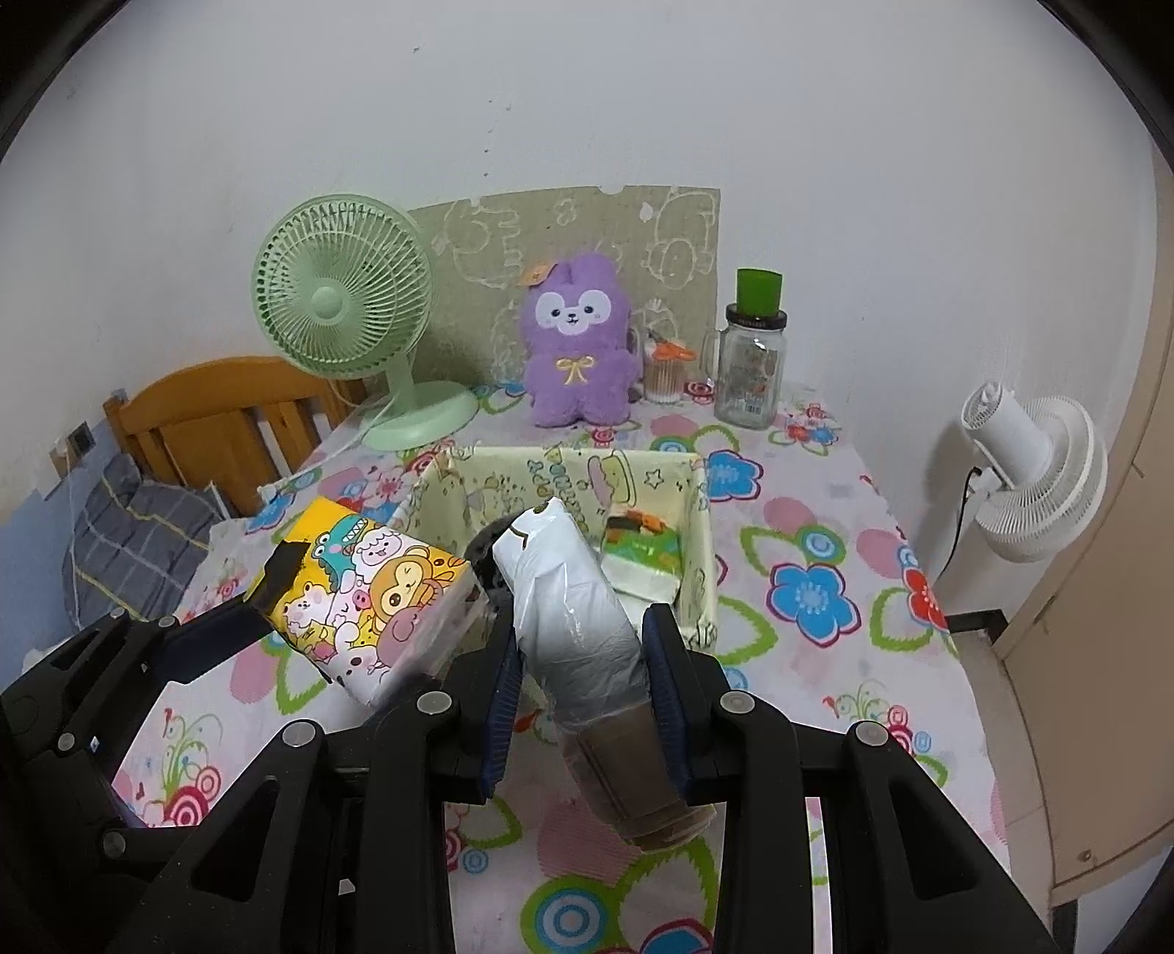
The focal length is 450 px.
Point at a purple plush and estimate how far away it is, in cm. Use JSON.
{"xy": [579, 344], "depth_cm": 49.9}
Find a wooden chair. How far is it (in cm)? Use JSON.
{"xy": [213, 418], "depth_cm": 70.2}
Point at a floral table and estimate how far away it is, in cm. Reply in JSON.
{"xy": [807, 587], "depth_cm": 32.5}
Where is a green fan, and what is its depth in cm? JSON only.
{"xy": [344, 309], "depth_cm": 37.9}
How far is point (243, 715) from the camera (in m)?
0.25
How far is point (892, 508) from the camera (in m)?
0.72
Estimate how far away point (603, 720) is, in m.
0.10
